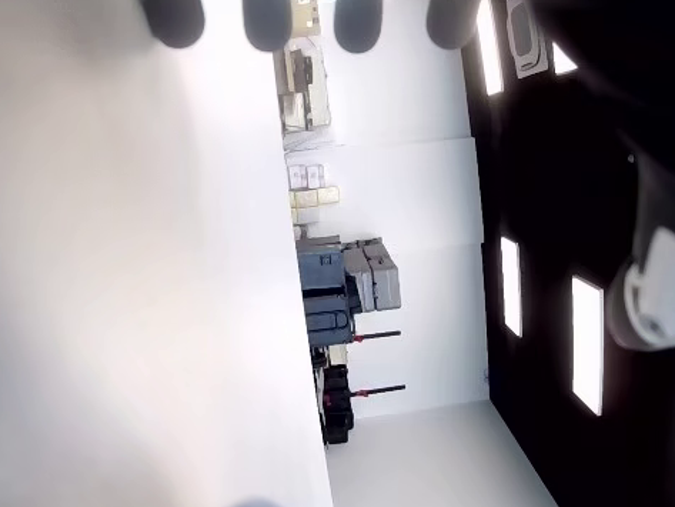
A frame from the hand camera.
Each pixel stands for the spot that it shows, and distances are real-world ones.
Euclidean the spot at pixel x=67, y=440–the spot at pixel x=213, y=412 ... 0.3 feet.
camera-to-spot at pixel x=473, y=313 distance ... 12.2 feet.
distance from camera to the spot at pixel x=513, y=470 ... 10.7 feet.
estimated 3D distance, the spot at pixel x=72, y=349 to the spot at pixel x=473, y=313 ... 12.4 feet.
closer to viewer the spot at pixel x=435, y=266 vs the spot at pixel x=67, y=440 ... The spot at pixel x=67, y=440.
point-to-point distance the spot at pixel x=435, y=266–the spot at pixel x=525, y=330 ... 2.2 feet.
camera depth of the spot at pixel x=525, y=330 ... 10.9 feet.
